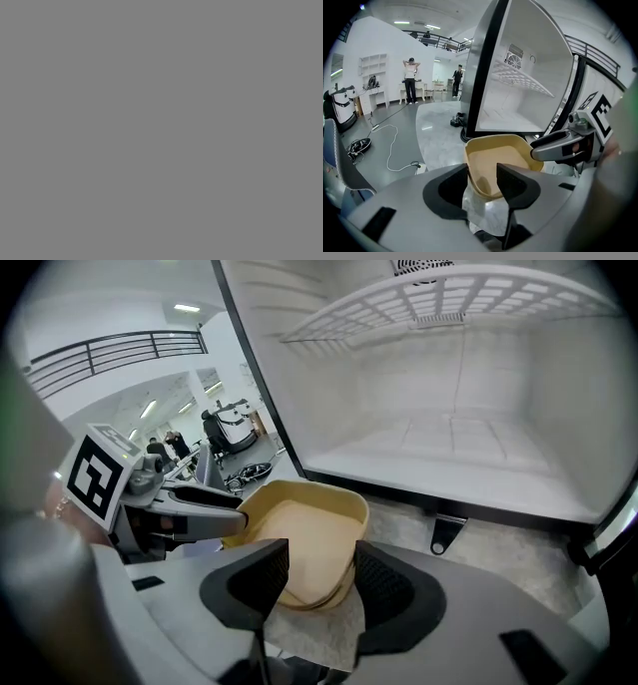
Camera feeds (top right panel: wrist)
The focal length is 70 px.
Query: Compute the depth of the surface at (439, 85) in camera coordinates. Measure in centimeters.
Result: The surface at (439, 85) sits about 270.5 centimeters away.
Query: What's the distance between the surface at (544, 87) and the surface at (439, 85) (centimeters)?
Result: approx 363.7 centimeters
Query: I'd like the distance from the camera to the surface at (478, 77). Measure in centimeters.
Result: About 12.3 centimeters from the camera.
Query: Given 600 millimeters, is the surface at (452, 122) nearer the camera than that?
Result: yes
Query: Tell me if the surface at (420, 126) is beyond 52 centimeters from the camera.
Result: no
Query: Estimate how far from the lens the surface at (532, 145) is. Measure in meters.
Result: Around 0.169 meters.
